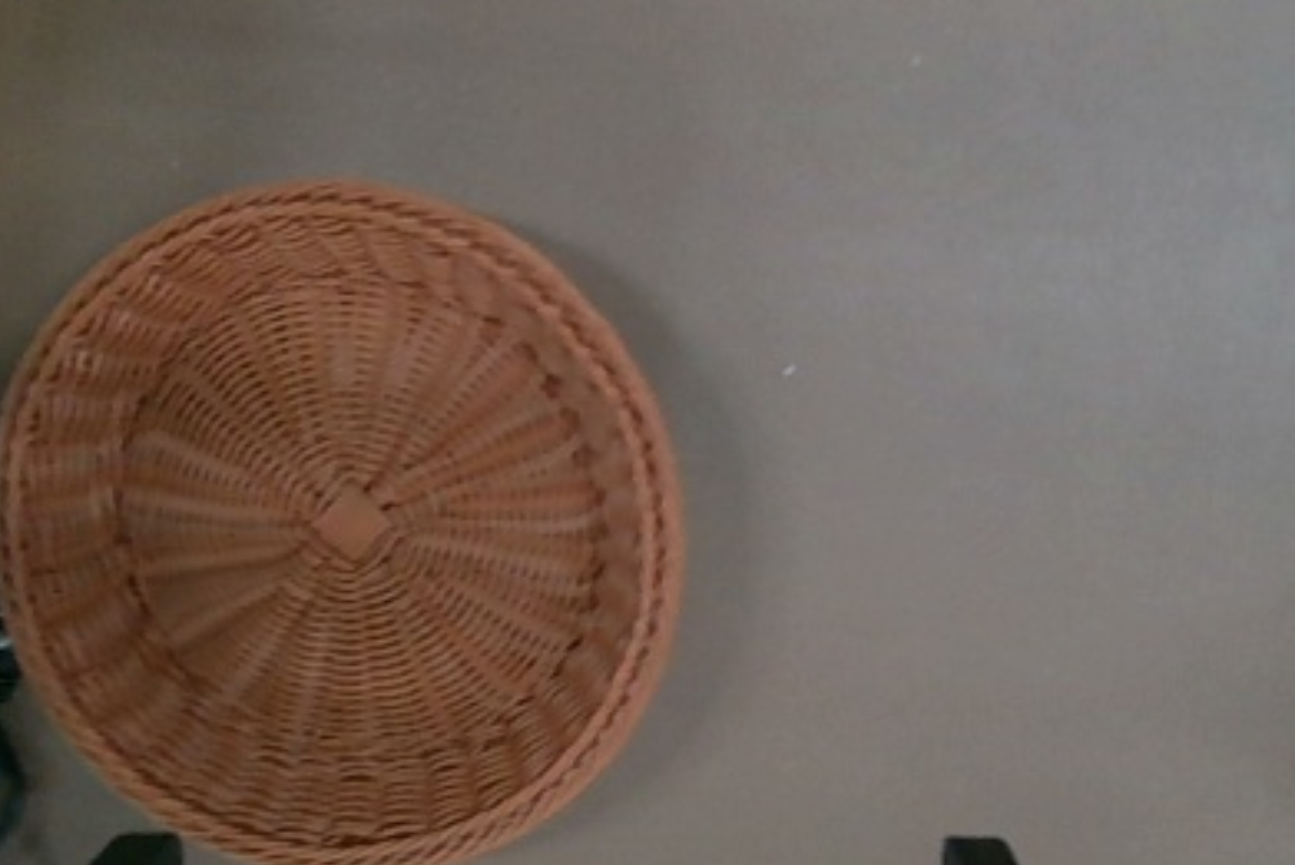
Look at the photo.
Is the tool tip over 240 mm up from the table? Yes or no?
yes
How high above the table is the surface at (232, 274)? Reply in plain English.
Relative to the table, the height of the surface at (232, 274) is 30 mm.
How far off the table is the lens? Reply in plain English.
The lens's height over the table is 566 mm.
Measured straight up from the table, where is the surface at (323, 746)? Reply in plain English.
The surface at (323, 746) is 17 mm above the table.
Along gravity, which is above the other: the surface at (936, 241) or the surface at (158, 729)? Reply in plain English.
Of the surface at (936, 241) and the surface at (158, 729), the surface at (158, 729) is higher.
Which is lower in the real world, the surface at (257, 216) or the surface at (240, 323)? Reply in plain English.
Of the surface at (257, 216) and the surface at (240, 323), the surface at (240, 323) is lower.
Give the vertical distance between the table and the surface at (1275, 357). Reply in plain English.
The surface at (1275, 357) is 0 mm above the table.
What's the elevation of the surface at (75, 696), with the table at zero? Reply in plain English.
The surface at (75, 696) is 53 mm above the table.
